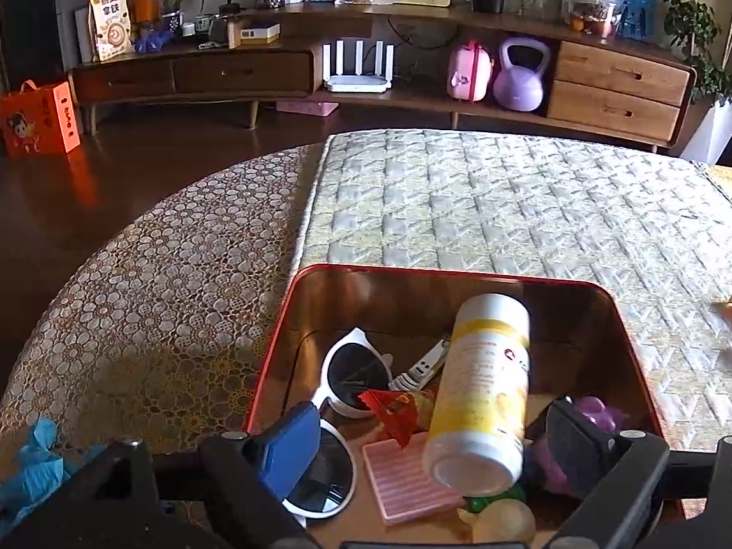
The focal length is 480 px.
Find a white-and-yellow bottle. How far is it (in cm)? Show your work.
Location: (484, 387)
Endpoints: (437, 391), (527, 400)
Size in pixels = sqrt((527 - 437)^2 + (400 - 391)^2) = 90 px
True size ≈ 4.3 cm
Distance = focal length * true size / size in pixels = 480 * 4.3 / 90 = 22.9 cm
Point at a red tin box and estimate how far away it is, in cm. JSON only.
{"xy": [439, 279], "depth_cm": 26.6}
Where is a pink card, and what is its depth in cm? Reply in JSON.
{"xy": [408, 483], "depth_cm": 21.1}
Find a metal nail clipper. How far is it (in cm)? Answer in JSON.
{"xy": [424, 368], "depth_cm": 26.1}
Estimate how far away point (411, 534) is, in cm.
20.5
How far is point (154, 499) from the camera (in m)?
0.067
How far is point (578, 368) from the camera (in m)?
0.286
